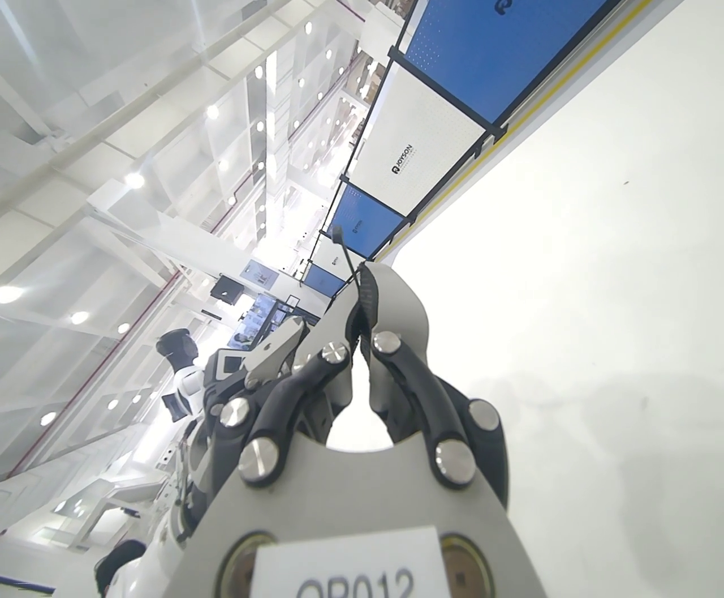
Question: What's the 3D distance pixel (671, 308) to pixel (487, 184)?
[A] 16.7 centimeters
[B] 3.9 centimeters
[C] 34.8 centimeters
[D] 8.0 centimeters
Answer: [C] 34.8 centimeters

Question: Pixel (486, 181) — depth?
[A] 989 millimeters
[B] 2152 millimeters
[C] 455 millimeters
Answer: [C] 455 millimeters

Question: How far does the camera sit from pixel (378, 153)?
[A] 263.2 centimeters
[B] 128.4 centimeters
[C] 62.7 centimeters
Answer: [A] 263.2 centimeters

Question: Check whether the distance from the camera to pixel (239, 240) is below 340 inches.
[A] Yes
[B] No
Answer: [A] Yes

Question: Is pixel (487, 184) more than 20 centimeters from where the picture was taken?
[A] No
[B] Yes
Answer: [B] Yes

